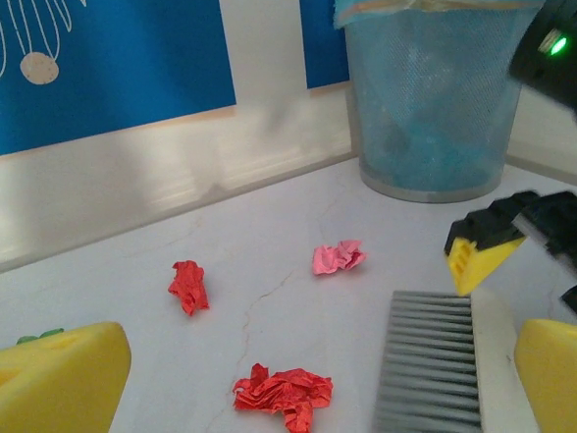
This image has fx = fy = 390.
1. A person stands in front of the camera, facing it. Which of their hands, left or right, is nearer to the bristles?
a. left
b. right
a.
2. Would a small pan to the left move the bristles closer to the edge of the picture?
a. yes
b. no
a.
